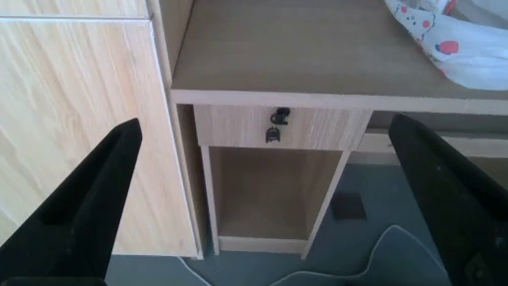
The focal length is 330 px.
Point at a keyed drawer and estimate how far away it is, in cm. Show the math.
Position in the image: (232, 126)
Opposite edges: (196, 125), (363, 130)
Apparent size = sqrt((363 - 196)**2 + (130 - 125)**2) = 167 px
Physical size ~ 28.8 cm
Depth = focal length * physical size / apparent size = 330 * 28.8 / 167 = 56.9 cm
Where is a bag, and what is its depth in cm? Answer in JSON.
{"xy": [488, 51], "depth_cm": 45.9}
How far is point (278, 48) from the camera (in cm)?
56.0
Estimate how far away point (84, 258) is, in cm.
8.4
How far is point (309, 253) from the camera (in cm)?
102.4
